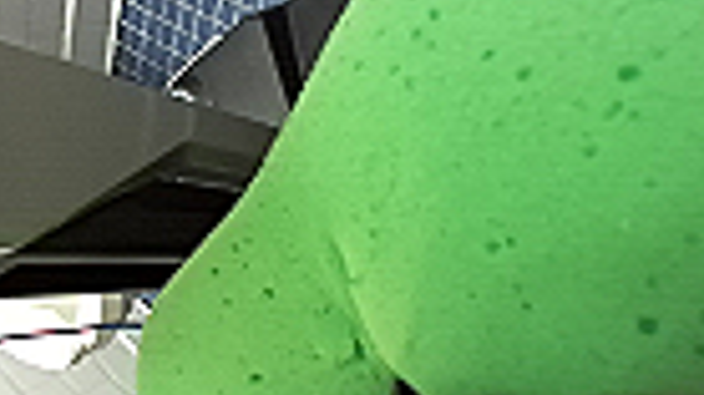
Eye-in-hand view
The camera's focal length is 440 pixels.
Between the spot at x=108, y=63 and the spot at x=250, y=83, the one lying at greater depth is the spot at x=108, y=63.
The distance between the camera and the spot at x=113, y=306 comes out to 61 centimetres.
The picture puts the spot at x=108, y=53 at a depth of 109 centimetres.
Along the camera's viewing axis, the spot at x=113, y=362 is 132 centimetres out.
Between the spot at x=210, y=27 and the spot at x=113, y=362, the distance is 102 centimetres.
